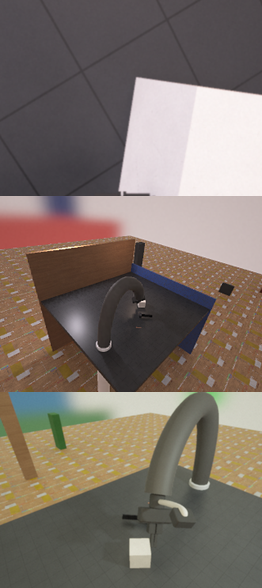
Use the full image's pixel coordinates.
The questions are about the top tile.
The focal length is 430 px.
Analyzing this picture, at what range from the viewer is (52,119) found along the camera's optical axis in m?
0.169

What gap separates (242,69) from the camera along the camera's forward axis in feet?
0.631

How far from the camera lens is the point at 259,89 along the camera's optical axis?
0.196 metres

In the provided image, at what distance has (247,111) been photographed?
0.132m

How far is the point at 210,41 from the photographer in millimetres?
186

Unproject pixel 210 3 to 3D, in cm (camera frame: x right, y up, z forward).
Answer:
(3.2, 3.9, 18.5)

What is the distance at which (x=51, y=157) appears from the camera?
170mm

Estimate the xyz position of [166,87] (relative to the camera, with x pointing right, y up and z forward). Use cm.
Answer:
(1.2, 0.3, 14.7)

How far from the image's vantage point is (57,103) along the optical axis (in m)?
0.169

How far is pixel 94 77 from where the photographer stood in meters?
0.173

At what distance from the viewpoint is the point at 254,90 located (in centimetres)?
19.5
